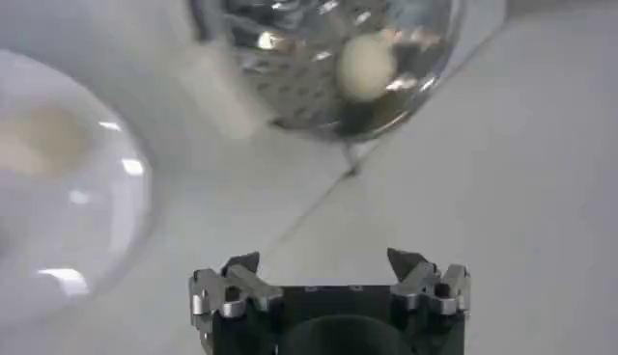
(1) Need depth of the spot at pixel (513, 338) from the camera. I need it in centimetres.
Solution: 30.7
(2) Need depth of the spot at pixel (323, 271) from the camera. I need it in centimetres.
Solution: 38.3
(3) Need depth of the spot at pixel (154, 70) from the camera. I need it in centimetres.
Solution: 23.8
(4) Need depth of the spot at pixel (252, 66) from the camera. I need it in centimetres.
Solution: 28.0
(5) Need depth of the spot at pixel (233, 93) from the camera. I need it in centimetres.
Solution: 27.7
